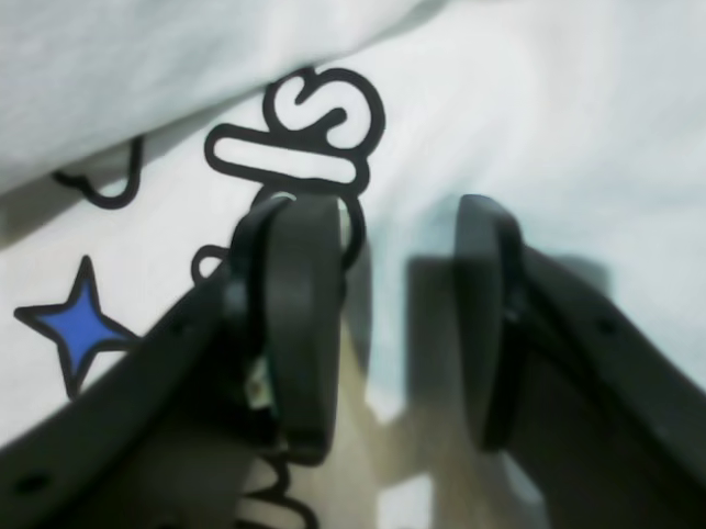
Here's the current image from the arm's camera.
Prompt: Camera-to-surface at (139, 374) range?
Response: 7.8 cm

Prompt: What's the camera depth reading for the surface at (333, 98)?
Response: 12.1 cm

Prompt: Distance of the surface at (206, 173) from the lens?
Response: 13.0 cm

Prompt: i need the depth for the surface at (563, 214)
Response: 11.2 cm

